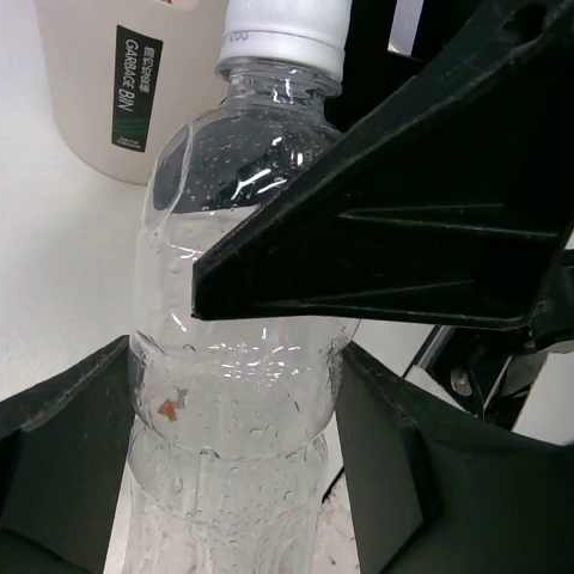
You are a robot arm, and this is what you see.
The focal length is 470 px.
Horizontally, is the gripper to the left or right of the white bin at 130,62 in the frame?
right
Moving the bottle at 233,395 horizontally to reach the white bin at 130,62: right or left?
left
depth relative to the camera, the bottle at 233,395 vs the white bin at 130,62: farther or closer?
closer
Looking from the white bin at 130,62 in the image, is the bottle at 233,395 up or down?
down
